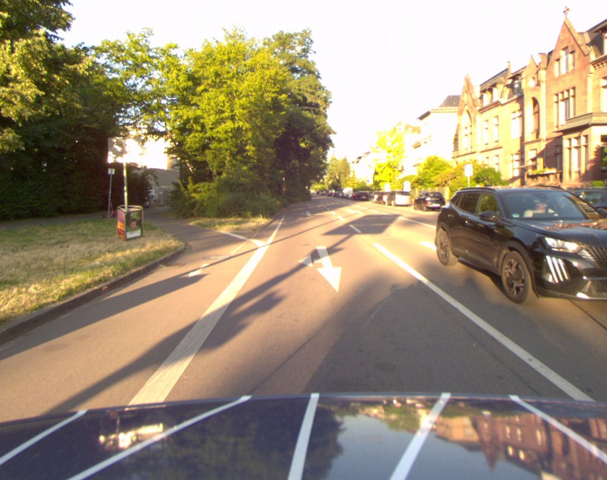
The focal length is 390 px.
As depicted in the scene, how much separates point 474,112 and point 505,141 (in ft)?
24.0

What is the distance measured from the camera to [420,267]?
27.1 feet

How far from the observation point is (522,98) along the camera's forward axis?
112 ft

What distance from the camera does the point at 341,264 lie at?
8822 mm

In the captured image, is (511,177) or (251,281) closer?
(251,281)

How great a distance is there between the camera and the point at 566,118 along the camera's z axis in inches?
1129

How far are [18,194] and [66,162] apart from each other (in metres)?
3.88

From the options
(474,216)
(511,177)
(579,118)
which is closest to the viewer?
(474,216)

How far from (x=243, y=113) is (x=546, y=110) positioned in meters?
25.2

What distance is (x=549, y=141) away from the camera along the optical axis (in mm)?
30320

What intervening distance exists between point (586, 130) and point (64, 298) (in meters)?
29.3

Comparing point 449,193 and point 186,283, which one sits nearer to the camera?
point 186,283

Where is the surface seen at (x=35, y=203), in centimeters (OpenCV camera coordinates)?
(-1558, -223, 2297)

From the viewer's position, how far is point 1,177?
20267 mm

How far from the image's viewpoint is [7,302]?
5850mm

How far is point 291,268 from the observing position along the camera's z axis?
8799 millimetres

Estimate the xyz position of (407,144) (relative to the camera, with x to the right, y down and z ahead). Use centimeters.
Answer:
(2098, -1918, 7577)

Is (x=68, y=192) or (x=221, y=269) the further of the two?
(x=68, y=192)

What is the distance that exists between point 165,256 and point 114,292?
3.09 metres

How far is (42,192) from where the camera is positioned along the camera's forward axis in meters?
23.4

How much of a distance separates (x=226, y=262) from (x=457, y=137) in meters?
57.0

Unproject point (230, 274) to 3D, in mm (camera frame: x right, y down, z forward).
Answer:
(-1540, 696, 8402)

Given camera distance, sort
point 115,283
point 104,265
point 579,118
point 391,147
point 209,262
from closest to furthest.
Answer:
point 115,283, point 104,265, point 209,262, point 579,118, point 391,147
